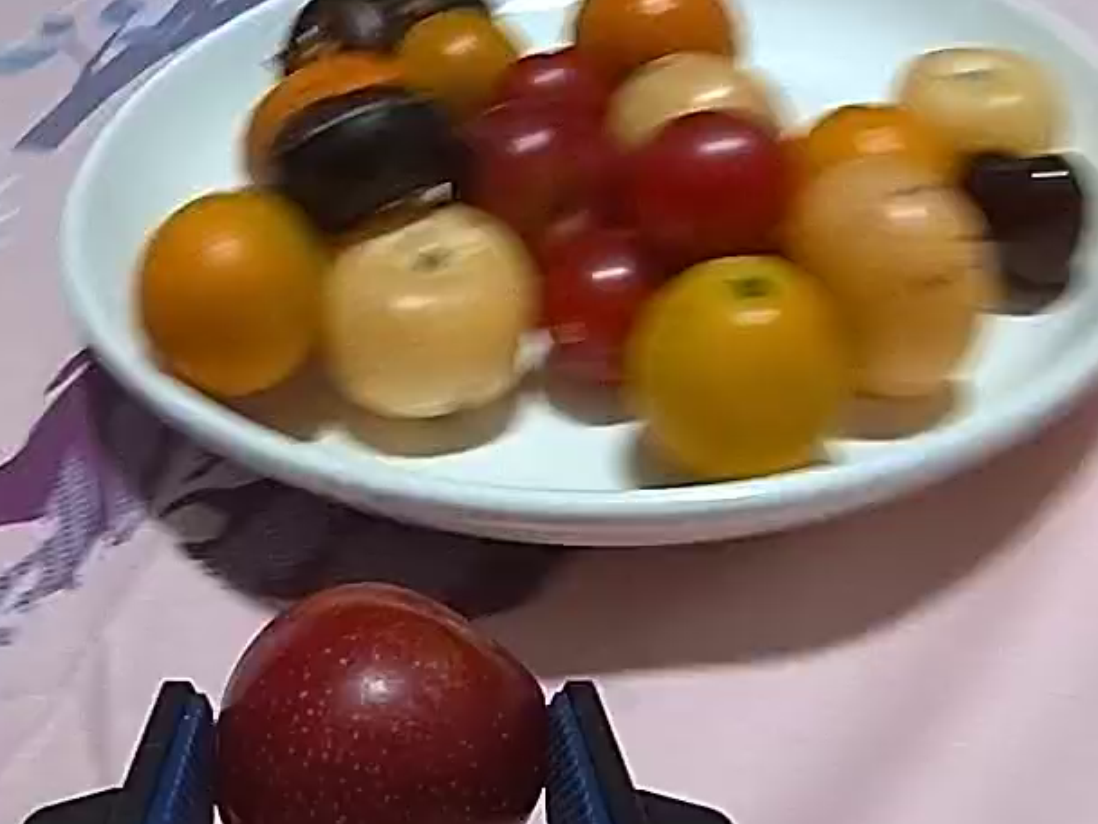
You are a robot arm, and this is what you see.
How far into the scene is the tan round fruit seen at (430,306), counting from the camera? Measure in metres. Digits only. 0.195
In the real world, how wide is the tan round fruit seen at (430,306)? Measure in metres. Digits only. 0.038
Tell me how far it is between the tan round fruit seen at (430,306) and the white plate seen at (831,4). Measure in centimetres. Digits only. 19.3
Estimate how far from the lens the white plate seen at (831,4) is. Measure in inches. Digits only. 11.7
